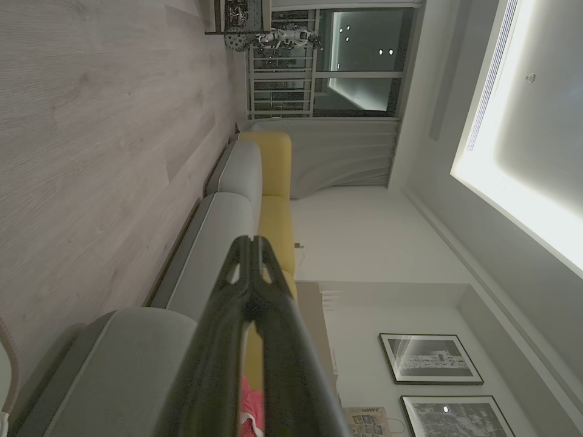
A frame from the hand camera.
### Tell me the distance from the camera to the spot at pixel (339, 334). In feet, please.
about 8.3 ft

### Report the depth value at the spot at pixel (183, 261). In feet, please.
about 4.1 ft

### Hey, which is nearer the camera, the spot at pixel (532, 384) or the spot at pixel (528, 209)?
the spot at pixel (532, 384)

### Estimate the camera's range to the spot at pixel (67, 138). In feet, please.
about 2.1 ft

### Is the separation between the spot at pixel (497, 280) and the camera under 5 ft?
no

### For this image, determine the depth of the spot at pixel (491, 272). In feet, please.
about 9.8 ft

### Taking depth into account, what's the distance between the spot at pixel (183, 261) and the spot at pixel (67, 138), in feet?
about 2.4 ft

